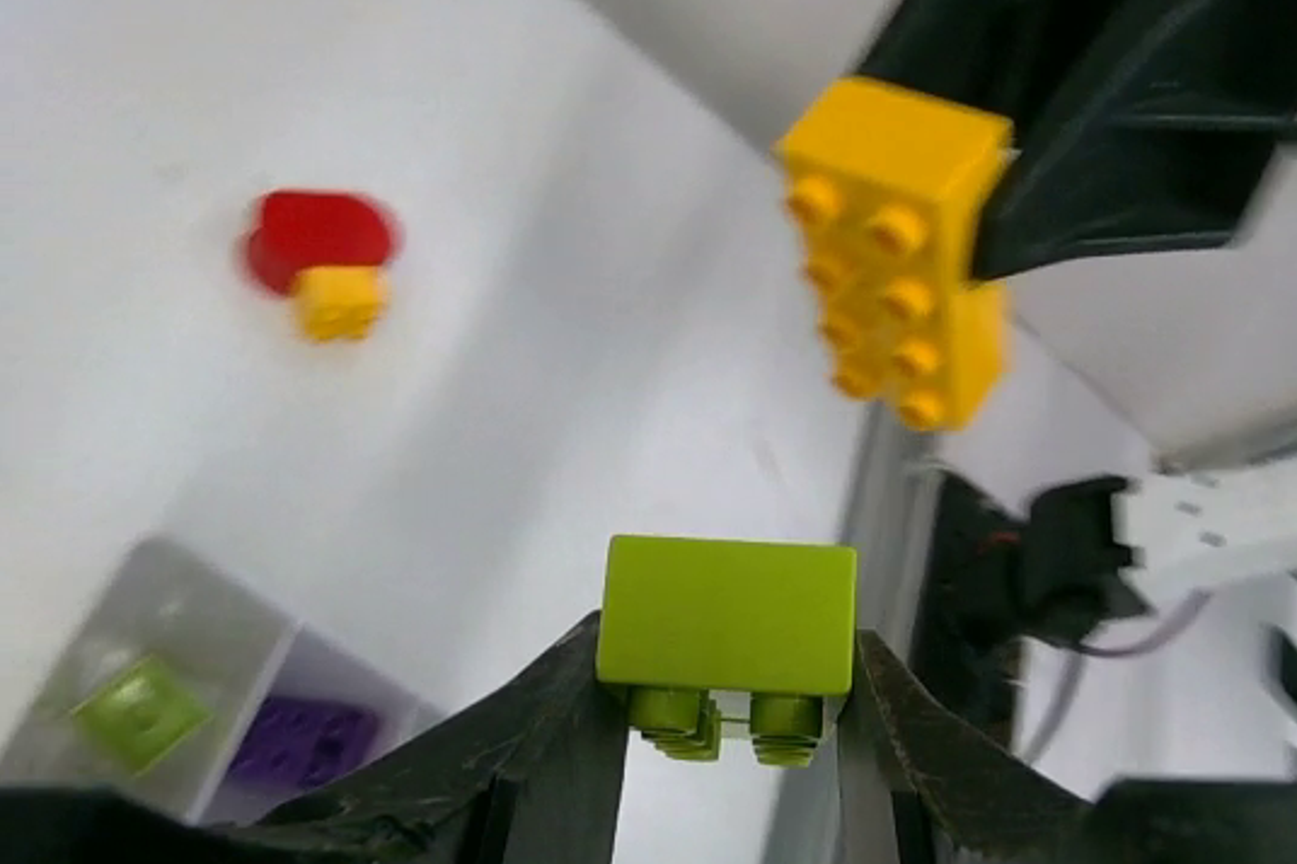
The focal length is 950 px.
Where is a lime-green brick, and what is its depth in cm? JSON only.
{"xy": [702, 613], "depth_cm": 12.0}
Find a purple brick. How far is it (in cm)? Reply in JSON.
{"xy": [303, 744], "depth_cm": 34.5}
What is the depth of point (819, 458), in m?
0.624
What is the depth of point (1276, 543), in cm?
48.5
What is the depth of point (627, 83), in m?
0.623
